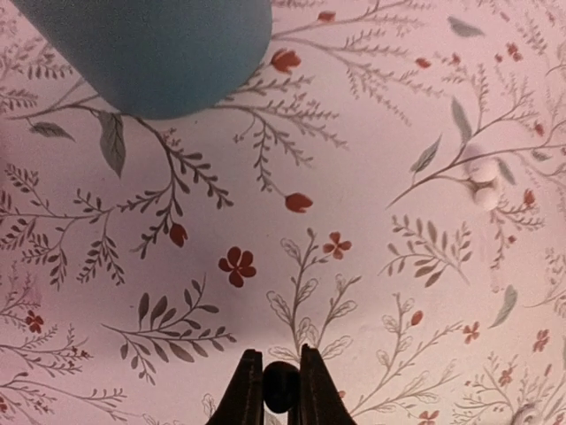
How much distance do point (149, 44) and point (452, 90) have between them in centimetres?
15.6

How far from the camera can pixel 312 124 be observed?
141 millimetres

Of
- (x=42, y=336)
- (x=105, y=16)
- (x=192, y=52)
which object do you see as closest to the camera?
(x=105, y=16)

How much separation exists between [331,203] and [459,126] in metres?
0.09

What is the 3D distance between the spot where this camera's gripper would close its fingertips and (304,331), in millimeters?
38

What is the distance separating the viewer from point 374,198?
0.451 ft

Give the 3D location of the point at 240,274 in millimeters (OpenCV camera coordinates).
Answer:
(-18, 30, 132)

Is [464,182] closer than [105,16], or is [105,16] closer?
[105,16]

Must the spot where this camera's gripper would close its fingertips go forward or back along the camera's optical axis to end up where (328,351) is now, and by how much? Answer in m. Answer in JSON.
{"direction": "forward", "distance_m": 0.035}

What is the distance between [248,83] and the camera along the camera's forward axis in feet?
0.47

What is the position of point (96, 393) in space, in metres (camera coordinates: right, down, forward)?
(-0.099, 0.100, 0.122)

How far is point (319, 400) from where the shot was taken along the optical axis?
0.206 feet

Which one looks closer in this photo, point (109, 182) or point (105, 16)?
point (105, 16)

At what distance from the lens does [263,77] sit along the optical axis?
0.469ft

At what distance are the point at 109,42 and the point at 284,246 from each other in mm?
106

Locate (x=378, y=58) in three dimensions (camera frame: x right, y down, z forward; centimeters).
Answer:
(5.4, -8.2, 14.6)

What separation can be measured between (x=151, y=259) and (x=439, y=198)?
144 millimetres

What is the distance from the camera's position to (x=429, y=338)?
131 mm

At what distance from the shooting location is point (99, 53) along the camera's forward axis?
77 mm

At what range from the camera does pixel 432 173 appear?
0.14 meters

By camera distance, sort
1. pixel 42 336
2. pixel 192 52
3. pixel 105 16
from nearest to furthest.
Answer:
1. pixel 105 16
2. pixel 192 52
3. pixel 42 336

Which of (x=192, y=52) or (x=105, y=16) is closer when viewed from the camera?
(x=105, y=16)

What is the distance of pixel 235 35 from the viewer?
10.2cm

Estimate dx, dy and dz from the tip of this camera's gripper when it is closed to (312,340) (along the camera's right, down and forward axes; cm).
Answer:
(1.5, 0.9, 3.6)

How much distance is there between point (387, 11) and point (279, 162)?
4.74 inches

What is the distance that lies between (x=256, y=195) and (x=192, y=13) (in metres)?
0.08

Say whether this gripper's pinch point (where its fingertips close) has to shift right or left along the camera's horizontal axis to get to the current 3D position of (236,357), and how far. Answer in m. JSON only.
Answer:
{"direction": "left", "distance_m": 0.021}
